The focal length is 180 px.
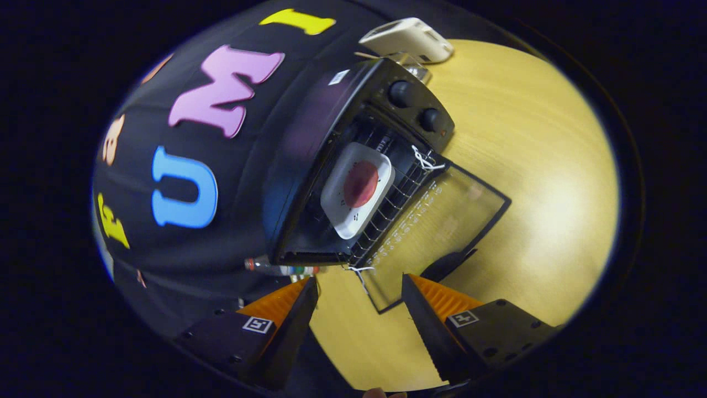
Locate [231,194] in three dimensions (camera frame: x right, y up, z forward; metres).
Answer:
(-0.455, 0.047, 0.531)

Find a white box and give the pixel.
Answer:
[409,40]

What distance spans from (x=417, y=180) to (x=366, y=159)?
3.45 inches

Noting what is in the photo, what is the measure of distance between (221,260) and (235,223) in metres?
0.263

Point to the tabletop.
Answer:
(541, 182)

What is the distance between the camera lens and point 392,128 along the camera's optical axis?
19.4cm

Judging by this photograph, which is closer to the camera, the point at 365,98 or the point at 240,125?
the point at 365,98

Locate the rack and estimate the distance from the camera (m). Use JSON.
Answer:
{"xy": [395, 207], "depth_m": 0.275}

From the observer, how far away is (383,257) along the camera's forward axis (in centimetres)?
32.6

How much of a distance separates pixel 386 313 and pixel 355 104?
1.262 feet

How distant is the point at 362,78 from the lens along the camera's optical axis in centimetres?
13.6

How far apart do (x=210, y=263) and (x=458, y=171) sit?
989 mm

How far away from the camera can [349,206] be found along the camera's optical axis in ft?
0.942

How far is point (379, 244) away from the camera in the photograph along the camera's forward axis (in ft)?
1.077

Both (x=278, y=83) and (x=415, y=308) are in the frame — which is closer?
(x=415, y=308)

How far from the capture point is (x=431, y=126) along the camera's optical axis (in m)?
0.192

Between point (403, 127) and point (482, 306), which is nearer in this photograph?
point (482, 306)

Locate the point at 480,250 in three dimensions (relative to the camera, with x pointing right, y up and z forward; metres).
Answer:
(0.170, -0.071, 0.203)

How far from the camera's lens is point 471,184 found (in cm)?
22.8

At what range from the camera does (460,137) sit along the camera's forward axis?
247 mm

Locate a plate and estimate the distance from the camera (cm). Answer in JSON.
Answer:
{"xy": [340, 214], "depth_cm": 30.0}

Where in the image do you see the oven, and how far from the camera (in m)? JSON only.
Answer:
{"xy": [353, 166], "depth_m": 0.298}
